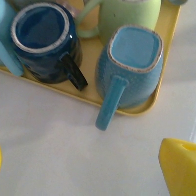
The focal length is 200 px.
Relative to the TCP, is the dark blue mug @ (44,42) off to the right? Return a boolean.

False

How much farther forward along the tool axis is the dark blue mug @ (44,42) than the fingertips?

149 millimetres

